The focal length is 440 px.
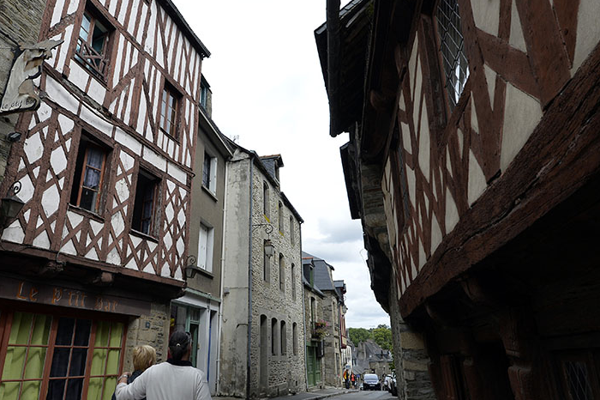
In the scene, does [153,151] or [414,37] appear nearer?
[414,37]

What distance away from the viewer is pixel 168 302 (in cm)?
884

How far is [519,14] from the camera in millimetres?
1806

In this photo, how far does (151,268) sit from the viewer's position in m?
8.19

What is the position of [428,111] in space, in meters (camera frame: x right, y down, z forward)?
(0.95, -0.68, 3.42)

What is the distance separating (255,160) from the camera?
1573cm

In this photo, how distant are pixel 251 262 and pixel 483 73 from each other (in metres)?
12.7

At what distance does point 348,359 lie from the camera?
41.4 metres

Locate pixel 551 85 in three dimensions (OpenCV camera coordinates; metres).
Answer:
(0.83, -0.39, 1.57)

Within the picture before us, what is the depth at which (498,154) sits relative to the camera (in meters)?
2.14

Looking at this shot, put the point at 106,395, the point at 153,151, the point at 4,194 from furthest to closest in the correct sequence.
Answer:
the point at 153,151, the point at 106,395, the point at 4,194

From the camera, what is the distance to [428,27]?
3394mm

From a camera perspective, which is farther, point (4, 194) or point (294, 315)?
point (294, 315)

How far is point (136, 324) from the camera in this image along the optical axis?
310 inches

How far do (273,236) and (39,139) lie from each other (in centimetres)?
1192

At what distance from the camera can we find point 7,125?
539cm

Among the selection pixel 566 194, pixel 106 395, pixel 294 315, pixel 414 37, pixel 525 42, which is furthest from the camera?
pixel 294 315

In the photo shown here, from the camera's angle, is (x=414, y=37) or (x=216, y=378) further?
(x=216, y=378)

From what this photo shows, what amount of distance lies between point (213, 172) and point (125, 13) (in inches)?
242

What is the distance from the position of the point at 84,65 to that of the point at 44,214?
267 centimetres

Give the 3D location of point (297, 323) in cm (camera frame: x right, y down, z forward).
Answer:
(-22, 552, 2015)

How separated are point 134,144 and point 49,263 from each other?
2.96 metres

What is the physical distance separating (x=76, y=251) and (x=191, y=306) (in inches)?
224
